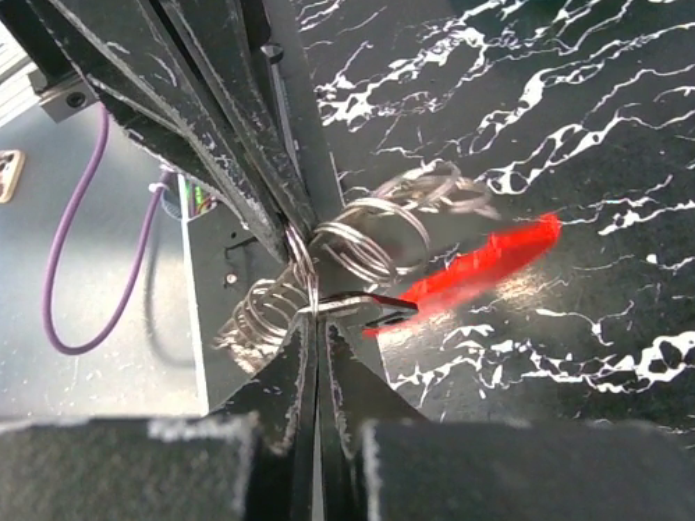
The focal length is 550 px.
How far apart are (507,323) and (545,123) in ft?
0.52

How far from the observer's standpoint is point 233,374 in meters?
0.47

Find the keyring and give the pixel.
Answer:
(362,238)

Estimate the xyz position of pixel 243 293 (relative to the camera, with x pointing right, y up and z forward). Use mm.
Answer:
(-93, -29, 484)

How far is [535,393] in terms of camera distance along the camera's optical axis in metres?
0.37

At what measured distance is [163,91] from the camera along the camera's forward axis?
12.1cm

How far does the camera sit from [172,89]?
0.400 ft

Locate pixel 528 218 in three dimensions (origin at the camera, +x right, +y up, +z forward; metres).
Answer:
(0.132, 0.031, 0.404)

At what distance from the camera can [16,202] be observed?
2.247ft

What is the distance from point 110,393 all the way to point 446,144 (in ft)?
1.28

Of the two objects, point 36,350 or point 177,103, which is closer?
point 177,103

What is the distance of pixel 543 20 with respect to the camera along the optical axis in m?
0.45

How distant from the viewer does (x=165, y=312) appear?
52.1 cm

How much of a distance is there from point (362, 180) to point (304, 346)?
0.37 meters

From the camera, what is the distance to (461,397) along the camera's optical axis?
386 mm

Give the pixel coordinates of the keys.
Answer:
[258,318]

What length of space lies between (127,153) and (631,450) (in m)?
0.66

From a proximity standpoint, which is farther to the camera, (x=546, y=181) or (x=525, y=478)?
(x=546, y=181)

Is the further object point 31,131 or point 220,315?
point 31,131
